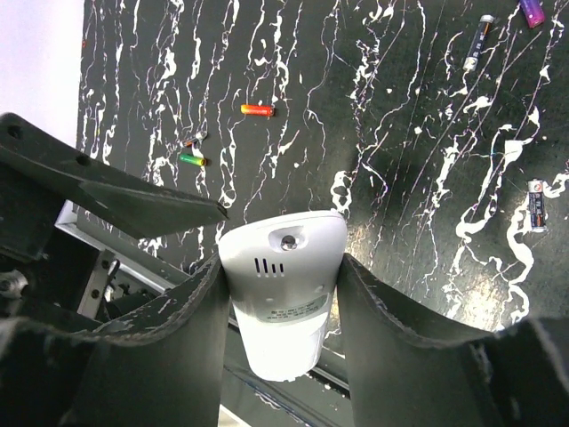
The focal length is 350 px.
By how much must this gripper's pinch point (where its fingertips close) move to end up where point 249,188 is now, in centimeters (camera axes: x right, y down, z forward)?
(-4.7, -5.6, 29.0)

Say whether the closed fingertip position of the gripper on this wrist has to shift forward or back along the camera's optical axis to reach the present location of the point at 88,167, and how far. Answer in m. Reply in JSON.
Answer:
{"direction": "forward", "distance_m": 0.036}

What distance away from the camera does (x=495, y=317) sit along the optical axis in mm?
308

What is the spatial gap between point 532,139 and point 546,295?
130 millimetres

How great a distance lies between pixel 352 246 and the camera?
374 mm

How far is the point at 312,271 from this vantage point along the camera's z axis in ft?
0.416

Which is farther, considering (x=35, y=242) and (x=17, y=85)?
(x=17, y=85)

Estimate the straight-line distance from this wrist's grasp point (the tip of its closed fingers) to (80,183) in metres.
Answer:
0.117

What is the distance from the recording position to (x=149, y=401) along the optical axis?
6.2 centimetres

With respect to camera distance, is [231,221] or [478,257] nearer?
[478,257]

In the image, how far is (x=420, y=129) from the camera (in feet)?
1.069

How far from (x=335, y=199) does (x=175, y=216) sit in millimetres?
212

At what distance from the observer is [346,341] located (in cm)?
11.9

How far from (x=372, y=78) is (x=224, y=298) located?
295 millimetres

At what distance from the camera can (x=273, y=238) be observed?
0.117 metres

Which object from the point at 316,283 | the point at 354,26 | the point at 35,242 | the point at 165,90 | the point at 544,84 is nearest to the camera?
the point at 316,283

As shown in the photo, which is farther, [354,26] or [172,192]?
[354,26]

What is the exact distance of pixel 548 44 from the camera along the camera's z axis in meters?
0.270

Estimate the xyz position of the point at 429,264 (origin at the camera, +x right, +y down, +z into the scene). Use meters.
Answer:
(0.136, 0.045, 0.333)

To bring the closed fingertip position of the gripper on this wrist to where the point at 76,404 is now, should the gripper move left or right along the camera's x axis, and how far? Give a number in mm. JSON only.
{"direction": "left", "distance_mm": 25}

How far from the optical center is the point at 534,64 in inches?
10.84

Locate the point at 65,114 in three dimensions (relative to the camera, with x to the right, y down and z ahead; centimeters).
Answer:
(-41.1, -19.0, 63.7)

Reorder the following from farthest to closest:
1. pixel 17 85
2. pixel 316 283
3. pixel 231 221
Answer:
pixel 17 85
pixel 231 221
pixel 316 283

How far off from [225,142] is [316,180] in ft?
0.462

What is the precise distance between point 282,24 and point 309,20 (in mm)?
36

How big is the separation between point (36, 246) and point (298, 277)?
0.467 feet

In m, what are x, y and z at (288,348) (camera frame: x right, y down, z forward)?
(0.000, 0.061, 0.161)
